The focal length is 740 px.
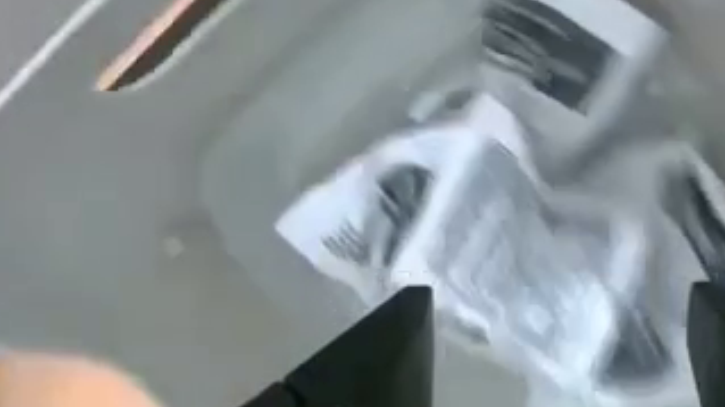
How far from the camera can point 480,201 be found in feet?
0.546

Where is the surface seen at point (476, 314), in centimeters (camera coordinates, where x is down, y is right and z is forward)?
(2.6, 2.7, 17.2)

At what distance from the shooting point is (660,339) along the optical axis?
0.552 feet

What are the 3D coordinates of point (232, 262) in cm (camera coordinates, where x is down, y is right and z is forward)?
(1.5, -3.3, 20.4)

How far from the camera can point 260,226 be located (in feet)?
0.662

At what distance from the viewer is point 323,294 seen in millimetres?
201

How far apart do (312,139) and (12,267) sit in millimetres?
75

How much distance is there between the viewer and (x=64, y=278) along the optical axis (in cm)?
15.6

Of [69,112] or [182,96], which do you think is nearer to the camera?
[69,112]

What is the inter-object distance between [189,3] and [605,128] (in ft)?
0.311

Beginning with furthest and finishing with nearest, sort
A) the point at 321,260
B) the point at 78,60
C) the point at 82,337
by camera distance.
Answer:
the point at 321,260, the point at 82,337, the point at 78,60

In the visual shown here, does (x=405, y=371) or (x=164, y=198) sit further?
(x=164, y=198)

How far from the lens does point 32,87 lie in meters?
0.124

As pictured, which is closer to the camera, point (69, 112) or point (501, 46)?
point (69, 112)

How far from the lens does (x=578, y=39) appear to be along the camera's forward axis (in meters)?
0.158

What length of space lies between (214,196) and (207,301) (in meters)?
0.029

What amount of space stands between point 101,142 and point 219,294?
53mm

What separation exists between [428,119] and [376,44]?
0.92 inches

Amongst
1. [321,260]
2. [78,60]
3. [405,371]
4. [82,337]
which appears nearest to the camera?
[405,371]

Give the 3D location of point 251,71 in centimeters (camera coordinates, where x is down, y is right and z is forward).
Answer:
(-3.1, -2.6, 18.1)

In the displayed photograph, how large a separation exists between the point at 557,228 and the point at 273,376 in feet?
0.259

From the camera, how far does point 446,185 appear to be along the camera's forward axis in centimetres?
16.6

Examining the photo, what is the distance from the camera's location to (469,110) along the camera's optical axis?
0.170 metres
